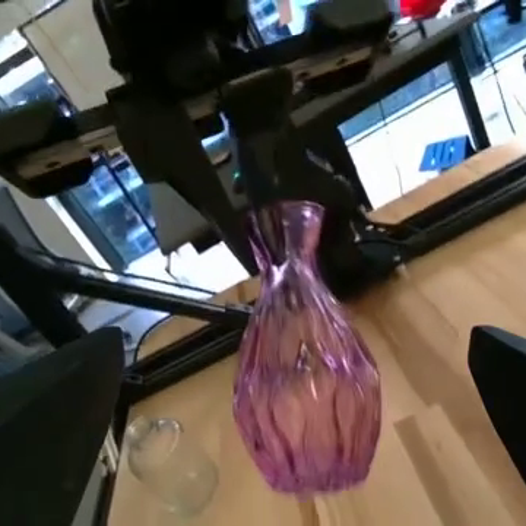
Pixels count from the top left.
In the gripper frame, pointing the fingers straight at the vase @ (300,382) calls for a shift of 0.004 m right and 0.044 m down.
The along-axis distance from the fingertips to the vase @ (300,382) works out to 0.049 m.
